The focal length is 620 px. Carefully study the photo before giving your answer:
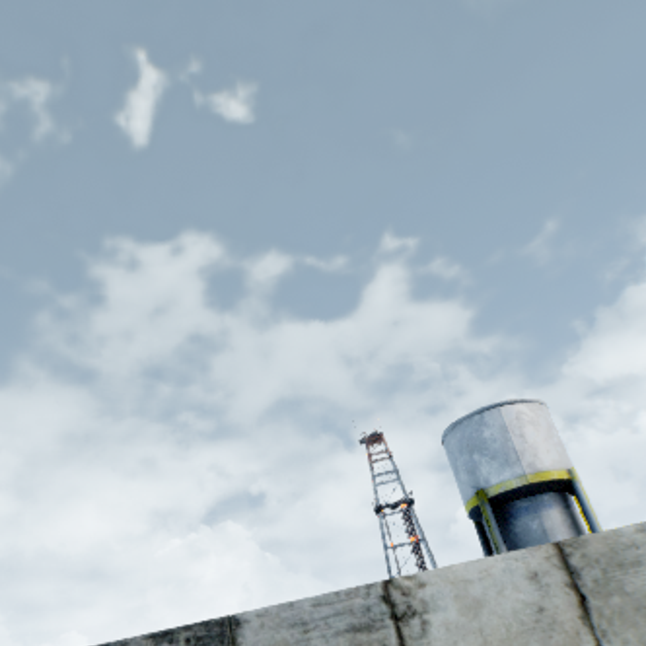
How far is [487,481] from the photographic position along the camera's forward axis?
22411mm

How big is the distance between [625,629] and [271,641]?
2364 millimetres

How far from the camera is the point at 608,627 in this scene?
4.01 meters

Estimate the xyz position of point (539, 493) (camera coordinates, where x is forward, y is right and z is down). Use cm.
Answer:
(2196, 746, 628)

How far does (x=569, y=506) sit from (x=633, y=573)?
1963cm

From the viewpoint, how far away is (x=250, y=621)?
14.1 ft

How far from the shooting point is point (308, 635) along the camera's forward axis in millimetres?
4202

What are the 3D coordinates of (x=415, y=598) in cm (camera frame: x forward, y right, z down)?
(426, 65, 202)

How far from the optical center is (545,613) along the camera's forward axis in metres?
4.10

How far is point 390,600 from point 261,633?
975 mm

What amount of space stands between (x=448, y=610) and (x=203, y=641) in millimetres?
1812

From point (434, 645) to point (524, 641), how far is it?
581 mm

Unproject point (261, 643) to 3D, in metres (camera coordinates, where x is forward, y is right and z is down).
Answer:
(4.21, -0.45, 2.39)

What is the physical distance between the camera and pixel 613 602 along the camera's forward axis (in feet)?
13.4

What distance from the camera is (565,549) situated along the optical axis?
433 cm

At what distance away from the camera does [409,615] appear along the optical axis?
4196 mm

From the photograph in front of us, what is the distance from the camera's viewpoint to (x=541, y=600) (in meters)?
4.15
